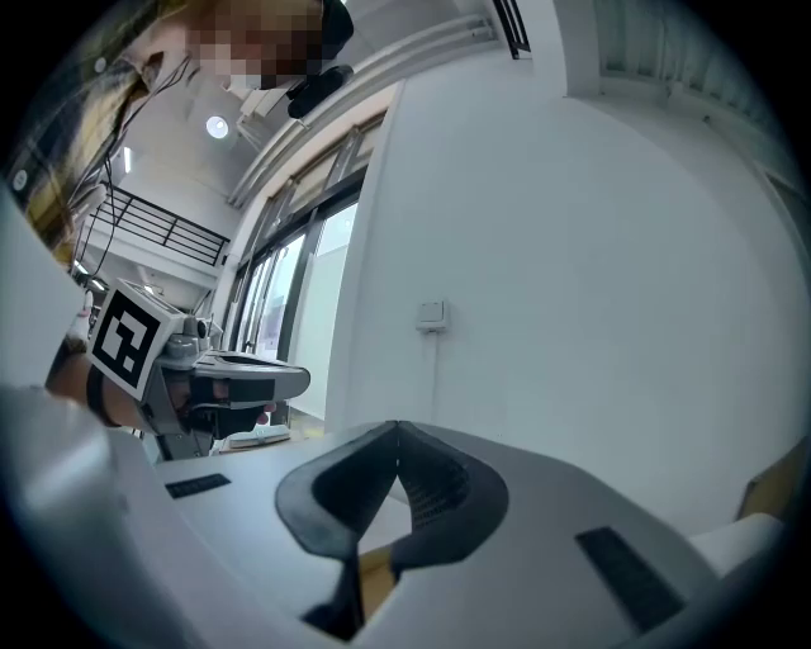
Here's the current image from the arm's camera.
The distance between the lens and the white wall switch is 19.4 inches.
